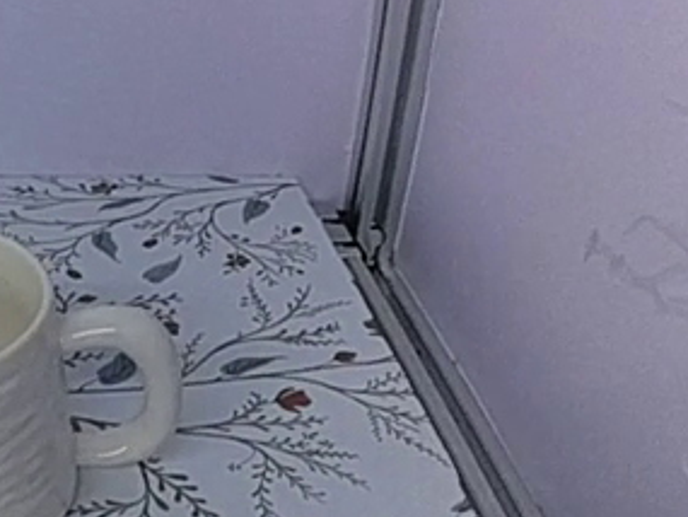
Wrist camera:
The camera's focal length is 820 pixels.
Tell me the distance from the viewpoint to the spot at pixel (288, 1).
approximately 477 millimeters

Tell me the distance from the viewpoint to the spot at pixel (597, 85).
approximately 339 millimeters

Tell me the distance from the viewpoint to the spot at pixel (264, 498).
approximately 295 millimeters

Tell me the distance from the viewpoint to the spot at pixel (537, 460).
approximately 389 millimeters

Tell me the distance from the viewpoint to the spot at pixel (105, 199).
approximately 473 millimeters

Tell me the distance from the viewpoint to the spot at pixel (71, 119).
approximately 474 millimeters

Depth estimate for the spot at pixel (505, 56), please.
approximately 411 millimeters

